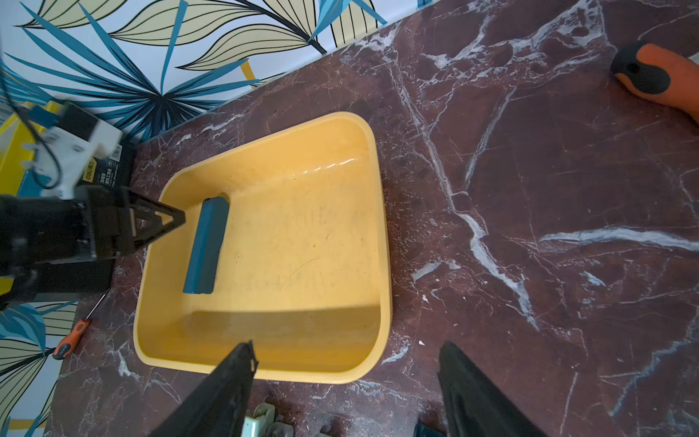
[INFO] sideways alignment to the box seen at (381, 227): right 3.3 cm
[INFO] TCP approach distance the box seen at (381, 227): 12.9 cm
